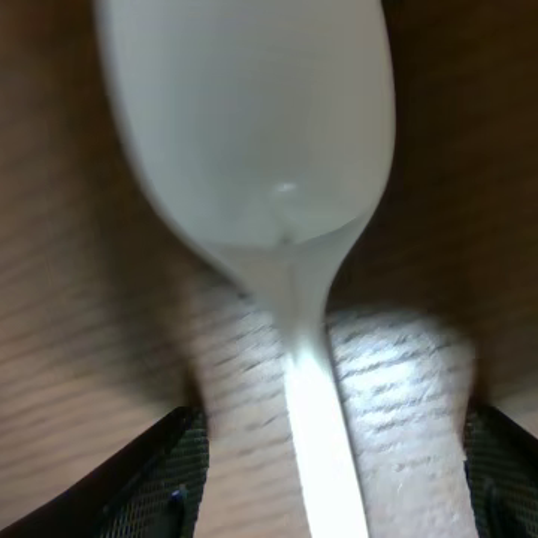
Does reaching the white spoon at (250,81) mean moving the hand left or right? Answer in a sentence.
With respect to the fingers, the white spoon at (250,81) is located on the left.
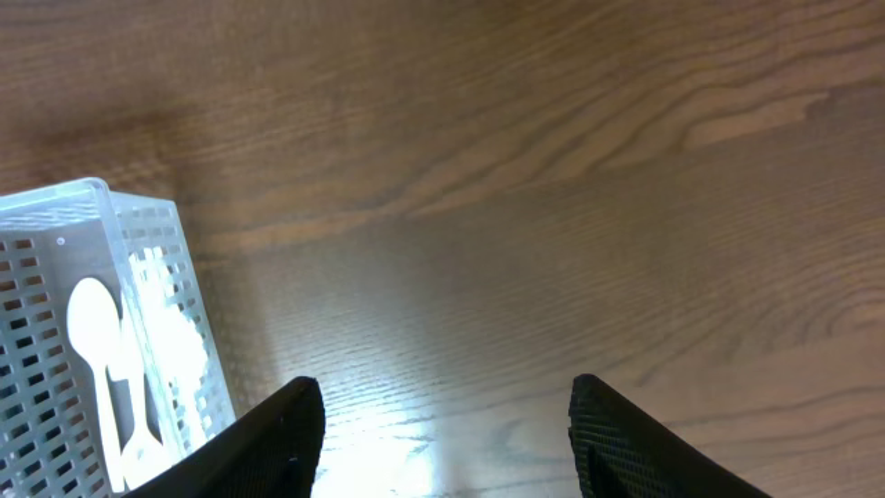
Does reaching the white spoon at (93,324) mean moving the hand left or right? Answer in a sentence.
With respect to the fingers, the white spoon at (93,324) is located on the left.
